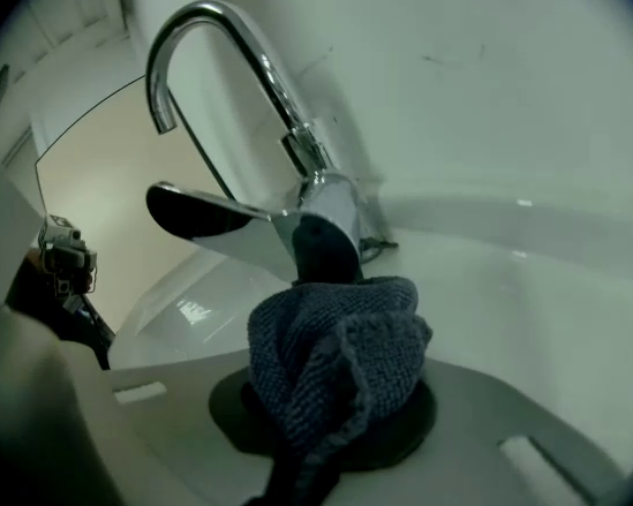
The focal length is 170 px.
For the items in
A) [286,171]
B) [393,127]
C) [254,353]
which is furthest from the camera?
[286,171]

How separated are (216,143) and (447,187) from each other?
600 millimetres

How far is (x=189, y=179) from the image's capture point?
683 mm

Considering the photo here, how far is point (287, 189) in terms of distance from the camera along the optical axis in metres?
0.320

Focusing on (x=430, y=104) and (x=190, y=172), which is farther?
(x=190, y=172)

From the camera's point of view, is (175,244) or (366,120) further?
(175,244)

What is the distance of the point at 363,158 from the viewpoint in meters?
0.149

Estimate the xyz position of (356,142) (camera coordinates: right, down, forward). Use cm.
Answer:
(3.6, -10.4, 14.3)

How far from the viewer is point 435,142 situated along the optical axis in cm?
9.0

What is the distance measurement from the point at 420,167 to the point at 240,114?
33.1cm

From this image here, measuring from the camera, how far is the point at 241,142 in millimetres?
331

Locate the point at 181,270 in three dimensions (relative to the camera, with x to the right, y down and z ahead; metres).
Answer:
(-0.401, 0.051, 0.452)

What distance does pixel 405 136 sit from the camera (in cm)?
10.5

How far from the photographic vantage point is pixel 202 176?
70.0cm

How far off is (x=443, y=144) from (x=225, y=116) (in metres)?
0.430

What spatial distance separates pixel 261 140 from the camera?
0.271m
